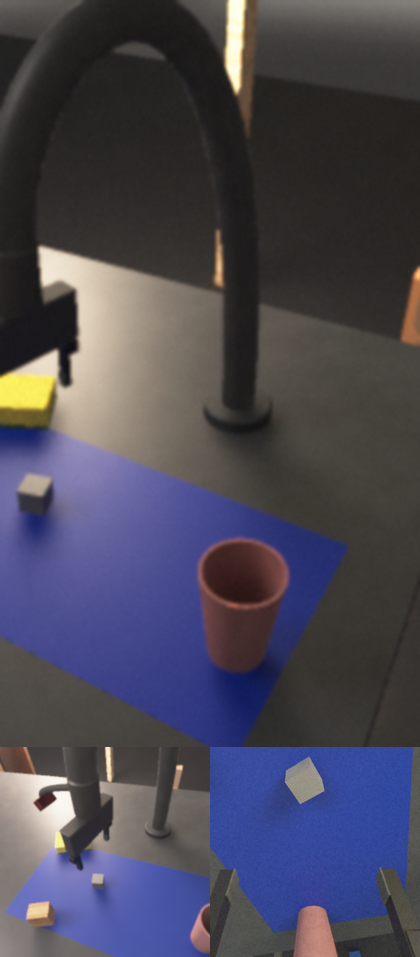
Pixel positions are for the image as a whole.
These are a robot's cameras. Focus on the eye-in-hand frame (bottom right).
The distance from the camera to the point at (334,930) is 0.482 m.
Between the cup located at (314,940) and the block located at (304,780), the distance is 0.260 m.
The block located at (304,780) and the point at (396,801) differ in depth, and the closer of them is the block located at (304,780).
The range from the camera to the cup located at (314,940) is 0.357 m.
